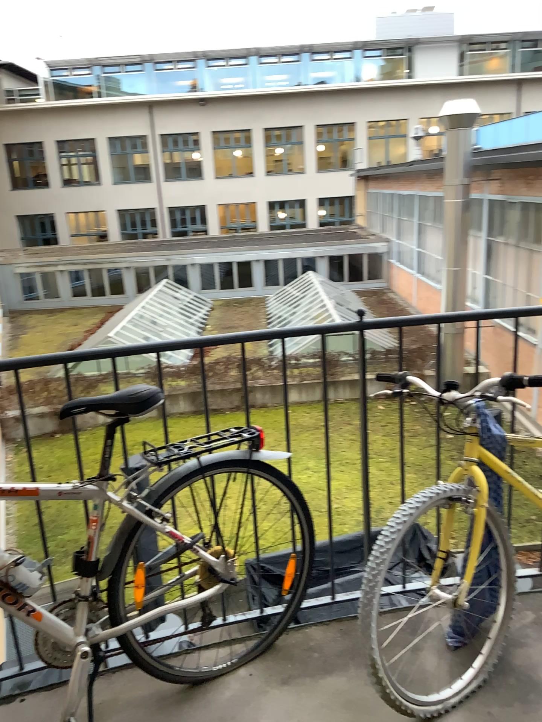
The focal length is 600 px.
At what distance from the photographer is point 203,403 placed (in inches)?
72.0

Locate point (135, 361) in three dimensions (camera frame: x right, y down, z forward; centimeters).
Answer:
(-40, 2, 177)

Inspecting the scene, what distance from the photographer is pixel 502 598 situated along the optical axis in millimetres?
1872

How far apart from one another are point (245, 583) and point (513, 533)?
2.84ft

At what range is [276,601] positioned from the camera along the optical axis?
6.35ft

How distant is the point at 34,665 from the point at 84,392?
2.51 ft

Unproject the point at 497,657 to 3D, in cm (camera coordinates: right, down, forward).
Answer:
(70, 93, 184)

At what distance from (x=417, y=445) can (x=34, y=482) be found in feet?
3.99

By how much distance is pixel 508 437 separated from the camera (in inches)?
72.0

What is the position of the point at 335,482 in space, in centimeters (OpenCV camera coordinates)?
(22, 43, 201)

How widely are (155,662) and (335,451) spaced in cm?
86

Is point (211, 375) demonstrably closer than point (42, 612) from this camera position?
No

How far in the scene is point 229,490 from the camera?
190cm

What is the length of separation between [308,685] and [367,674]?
8.8 inches

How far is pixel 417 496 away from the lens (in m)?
1.70

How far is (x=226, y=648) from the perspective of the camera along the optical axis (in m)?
1.90

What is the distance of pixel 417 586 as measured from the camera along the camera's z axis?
6.51ft

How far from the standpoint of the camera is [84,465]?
1.60 meters

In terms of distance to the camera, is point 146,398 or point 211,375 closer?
point 146,398

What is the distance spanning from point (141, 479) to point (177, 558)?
333 millimetres
